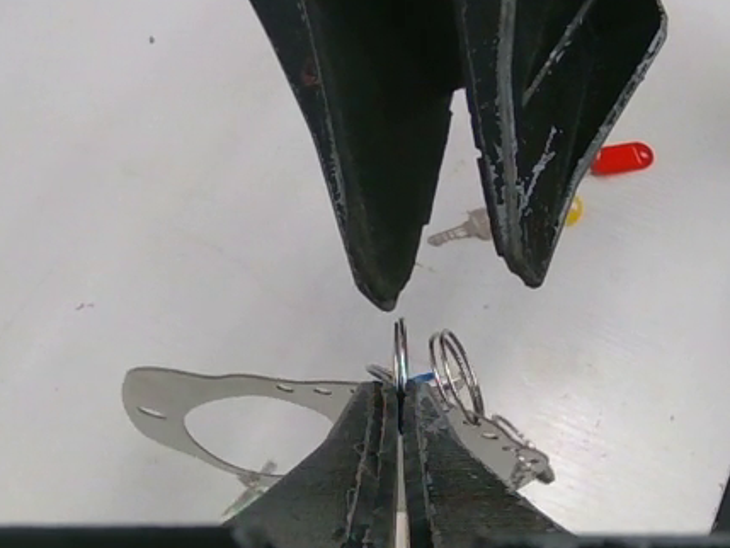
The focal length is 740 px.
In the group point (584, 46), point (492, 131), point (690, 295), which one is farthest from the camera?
point (690, 295)

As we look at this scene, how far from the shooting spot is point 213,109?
50.9 centimetres

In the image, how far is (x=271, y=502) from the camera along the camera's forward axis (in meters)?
0.09

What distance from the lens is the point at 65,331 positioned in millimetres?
445

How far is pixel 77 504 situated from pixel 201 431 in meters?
0.07

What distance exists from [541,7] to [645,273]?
0.35m

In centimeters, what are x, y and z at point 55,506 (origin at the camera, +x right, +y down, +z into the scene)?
(-16.7, 12.6, 40.3)

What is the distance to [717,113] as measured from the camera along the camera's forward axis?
1.629 feet

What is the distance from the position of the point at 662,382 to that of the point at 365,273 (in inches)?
12.88

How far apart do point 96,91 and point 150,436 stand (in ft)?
0.81

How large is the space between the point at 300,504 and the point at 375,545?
14 mm

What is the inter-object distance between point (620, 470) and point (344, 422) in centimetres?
32.8

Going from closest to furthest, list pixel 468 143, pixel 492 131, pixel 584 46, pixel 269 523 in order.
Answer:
pixel 269 523 → pixel 492 131 → pixel 584 46 → pixel 468 143

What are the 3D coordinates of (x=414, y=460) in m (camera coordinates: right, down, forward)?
(0.007, 0.025, 0.100)

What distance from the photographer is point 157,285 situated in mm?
456

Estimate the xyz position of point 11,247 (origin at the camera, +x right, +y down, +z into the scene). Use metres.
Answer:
(-0.218, -0.016, 0.470)

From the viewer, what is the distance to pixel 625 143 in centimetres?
48.2

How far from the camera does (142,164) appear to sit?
1.614 ft

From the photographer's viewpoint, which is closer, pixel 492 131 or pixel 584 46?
pixel 492 131

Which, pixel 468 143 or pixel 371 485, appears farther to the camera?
pixel 468 143

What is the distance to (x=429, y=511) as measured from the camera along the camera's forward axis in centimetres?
8.0

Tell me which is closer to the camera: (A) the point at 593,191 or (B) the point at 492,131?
(B) the point at 492,131

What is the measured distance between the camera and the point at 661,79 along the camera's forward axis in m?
0.51
